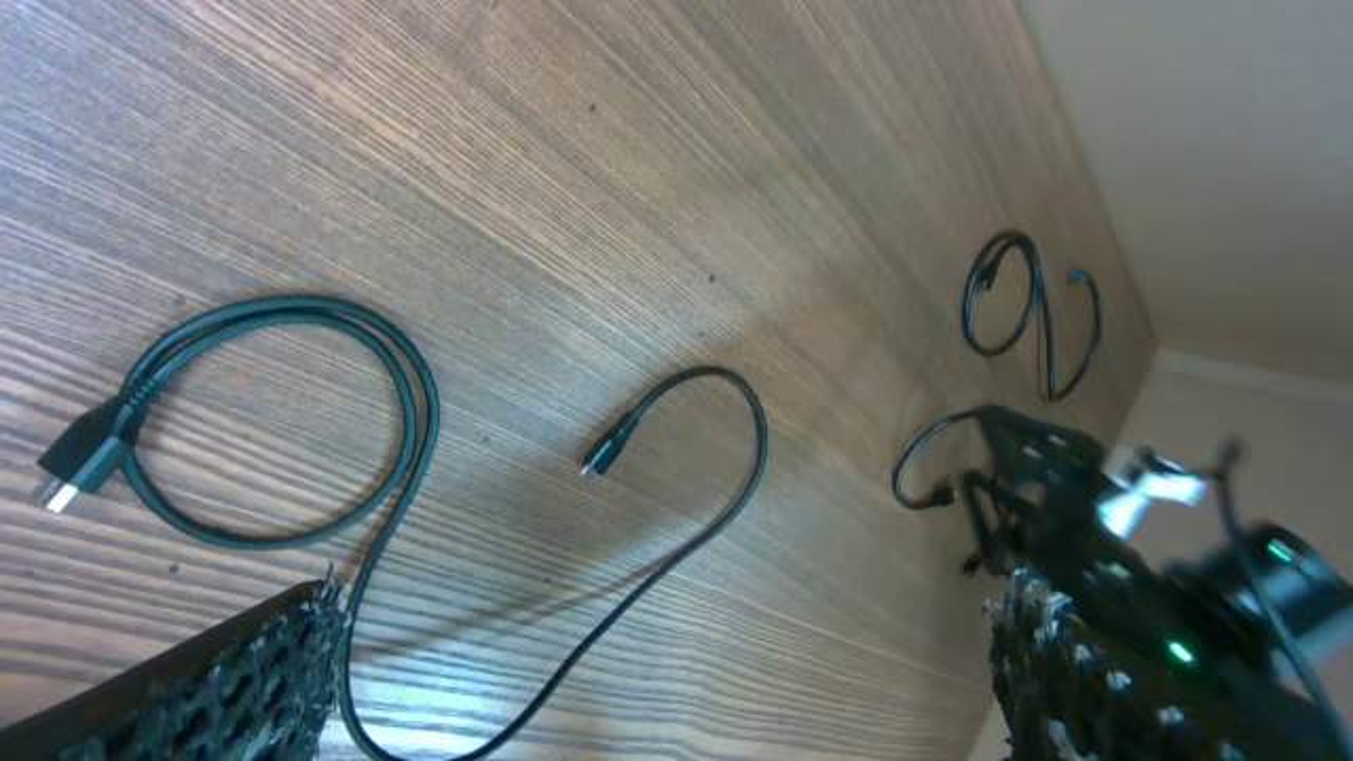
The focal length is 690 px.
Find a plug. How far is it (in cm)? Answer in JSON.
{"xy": [87, 453], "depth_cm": 23.3}
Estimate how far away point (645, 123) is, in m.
0.359
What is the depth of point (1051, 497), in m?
0.456
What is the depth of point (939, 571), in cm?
68.4
